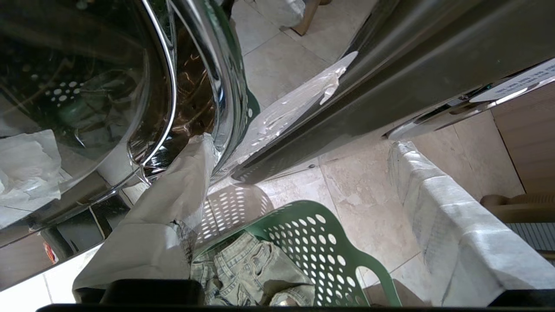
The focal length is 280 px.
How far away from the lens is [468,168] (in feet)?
3.863

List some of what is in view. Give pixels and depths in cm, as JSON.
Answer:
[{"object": "clothes", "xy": [243, 268], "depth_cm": 61.5}]

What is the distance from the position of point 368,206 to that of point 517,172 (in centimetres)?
89.6

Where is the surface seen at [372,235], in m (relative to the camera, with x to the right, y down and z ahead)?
(0.302, 0.246, 0.886)

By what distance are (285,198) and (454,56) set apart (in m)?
0.641

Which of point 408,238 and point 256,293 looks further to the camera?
point 408,238

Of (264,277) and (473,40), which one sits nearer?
(473,40)

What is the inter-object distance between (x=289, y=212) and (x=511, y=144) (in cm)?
131.1

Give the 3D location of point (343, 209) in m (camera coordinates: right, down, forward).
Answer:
(0.205, 0.161, 0.870)

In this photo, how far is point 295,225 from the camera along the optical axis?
0.505 metres

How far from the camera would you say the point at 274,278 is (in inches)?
24.02

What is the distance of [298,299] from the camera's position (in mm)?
572

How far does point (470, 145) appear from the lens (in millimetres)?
1227

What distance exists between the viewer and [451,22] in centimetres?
16.5

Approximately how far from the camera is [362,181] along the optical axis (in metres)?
0.933

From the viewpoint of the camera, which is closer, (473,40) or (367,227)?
(473,40)

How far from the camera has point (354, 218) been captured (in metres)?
0.880

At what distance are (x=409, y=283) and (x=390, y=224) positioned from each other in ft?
0.624
